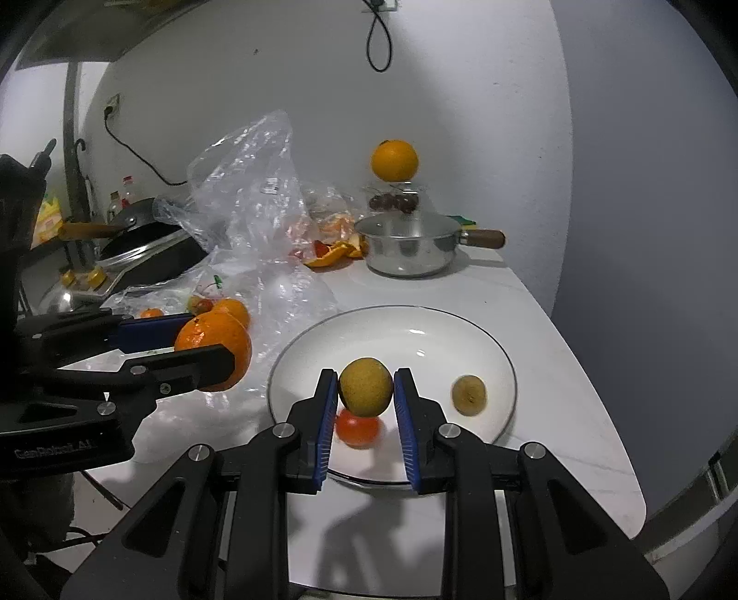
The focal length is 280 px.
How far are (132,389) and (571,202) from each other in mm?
610

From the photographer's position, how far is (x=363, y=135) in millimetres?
589

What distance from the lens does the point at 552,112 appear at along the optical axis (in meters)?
0.473

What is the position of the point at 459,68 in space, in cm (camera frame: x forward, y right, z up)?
(47.0, 22.4, 54.9)

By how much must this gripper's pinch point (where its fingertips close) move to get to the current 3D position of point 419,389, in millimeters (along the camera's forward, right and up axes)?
(79, 41, -31)

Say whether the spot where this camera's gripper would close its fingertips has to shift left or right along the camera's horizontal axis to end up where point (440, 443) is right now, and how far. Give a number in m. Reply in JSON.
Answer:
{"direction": "right", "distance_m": 0.021}

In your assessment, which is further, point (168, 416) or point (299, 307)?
point (299, 307)

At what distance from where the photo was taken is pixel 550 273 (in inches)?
26.46

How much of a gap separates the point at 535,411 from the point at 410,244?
255 mm

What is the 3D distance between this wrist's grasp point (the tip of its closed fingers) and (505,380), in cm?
11.0

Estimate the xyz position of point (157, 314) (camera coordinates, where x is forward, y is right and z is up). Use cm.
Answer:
(30.1, -26.9, -1.6)

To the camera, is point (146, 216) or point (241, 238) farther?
point (146, 216)

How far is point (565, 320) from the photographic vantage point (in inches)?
18.29

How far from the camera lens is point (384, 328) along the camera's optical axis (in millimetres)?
265

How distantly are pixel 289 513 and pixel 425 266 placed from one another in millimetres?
333

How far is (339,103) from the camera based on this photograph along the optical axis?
0.556 metres

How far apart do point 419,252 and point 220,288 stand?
269 millimetres

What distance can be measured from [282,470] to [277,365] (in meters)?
0.147

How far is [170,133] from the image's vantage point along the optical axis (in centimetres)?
61.2

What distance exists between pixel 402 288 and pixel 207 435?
289mm

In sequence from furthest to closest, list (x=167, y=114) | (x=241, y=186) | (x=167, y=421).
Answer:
(x=167, y=114) > (x=241, y=186) > (x=167, y=421)

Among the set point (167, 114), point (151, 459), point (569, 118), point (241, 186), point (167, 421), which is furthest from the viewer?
point (167, 114)

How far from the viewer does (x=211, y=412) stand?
0.197 metres

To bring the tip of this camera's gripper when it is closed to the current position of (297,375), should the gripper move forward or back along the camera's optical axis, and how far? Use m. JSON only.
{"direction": "forward", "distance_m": 0.085}

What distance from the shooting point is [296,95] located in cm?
55.3

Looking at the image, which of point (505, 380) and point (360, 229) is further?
point (360, 229)

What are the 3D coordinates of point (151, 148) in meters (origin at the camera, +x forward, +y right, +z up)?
(0.635, -0.699, 0.503)
